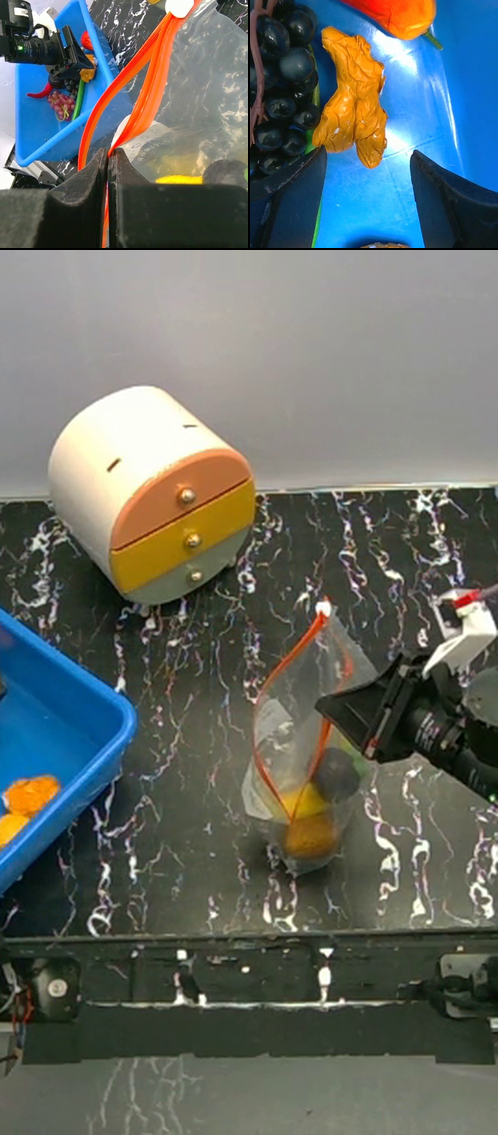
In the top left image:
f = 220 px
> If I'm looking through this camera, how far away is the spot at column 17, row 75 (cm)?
67.0
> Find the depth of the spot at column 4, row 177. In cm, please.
45.3
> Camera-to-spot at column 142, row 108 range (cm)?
12.6
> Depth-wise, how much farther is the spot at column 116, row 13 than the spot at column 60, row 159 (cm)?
12.0
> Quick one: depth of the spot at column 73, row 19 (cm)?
63.9
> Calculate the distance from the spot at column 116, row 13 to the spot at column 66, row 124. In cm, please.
37.4
